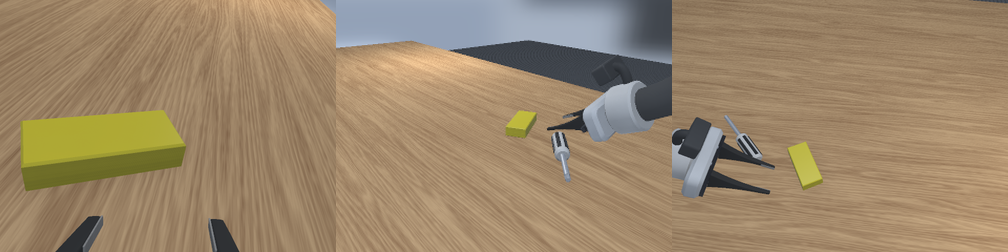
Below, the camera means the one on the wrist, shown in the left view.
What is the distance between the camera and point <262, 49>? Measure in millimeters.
That's 386mm.
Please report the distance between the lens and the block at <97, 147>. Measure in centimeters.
Around 15.5cm.
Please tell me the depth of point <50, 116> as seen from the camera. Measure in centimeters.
Estimated at 20.1cm.
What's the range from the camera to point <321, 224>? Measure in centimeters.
Approximately 16.0cm.
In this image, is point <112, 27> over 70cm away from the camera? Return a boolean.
False
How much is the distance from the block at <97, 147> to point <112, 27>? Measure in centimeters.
About 24.6cm apart.
